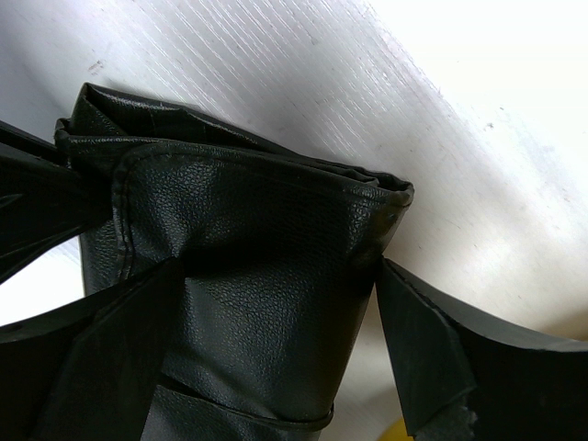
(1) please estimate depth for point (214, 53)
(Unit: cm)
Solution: Close to 11.7 centimeters.
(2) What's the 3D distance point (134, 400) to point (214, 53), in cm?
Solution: I'd say 11.0 centimeters.
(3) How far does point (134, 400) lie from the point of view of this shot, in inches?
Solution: 4.1 inches, roughly.
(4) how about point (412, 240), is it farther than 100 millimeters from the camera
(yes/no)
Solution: Yes.
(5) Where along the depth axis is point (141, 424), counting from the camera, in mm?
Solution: I'd estimate 109 millimeters.
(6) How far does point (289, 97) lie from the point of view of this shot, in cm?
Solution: It's roughly 12.1 centimeters from the lens.
